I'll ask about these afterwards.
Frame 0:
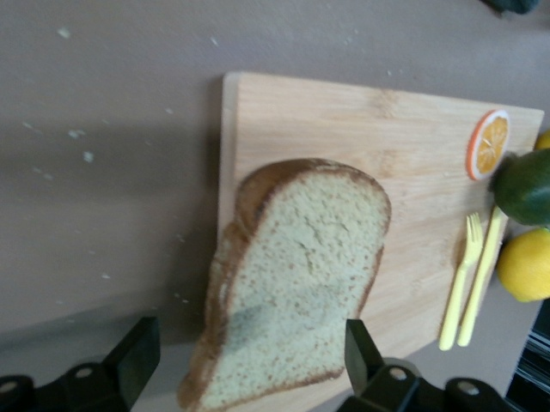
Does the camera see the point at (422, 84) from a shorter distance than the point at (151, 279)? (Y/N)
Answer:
N.
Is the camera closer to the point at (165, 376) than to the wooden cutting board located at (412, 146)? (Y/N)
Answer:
Y.
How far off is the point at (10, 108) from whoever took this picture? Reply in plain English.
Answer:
That's 11.9 centimeters.
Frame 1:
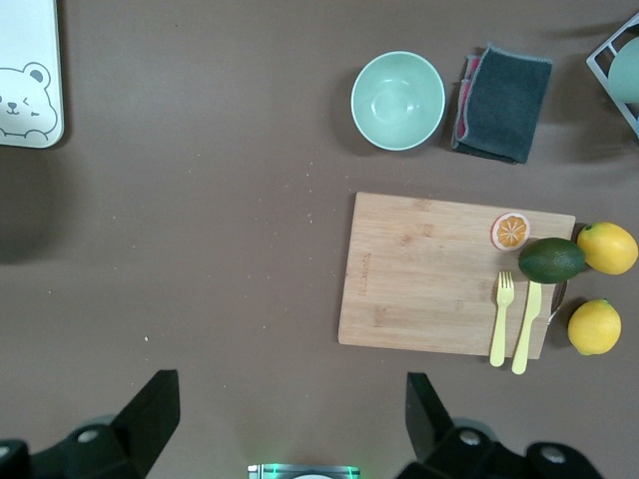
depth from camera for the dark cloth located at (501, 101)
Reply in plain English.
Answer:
Somewhere near 52.4 centimeters.
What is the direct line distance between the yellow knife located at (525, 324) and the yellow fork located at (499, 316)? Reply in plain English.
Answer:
Approximately 4.5 centimeters.
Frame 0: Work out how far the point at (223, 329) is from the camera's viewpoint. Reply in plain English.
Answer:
Somewhere near 15.9 centimeters.
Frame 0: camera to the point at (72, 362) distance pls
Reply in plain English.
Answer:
Somewhere near 16.0 centimeters.
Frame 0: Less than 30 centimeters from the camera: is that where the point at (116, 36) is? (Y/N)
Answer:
Y.
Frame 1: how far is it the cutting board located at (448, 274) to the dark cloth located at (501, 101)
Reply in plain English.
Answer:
Somewhere around 25.5 centimeters.
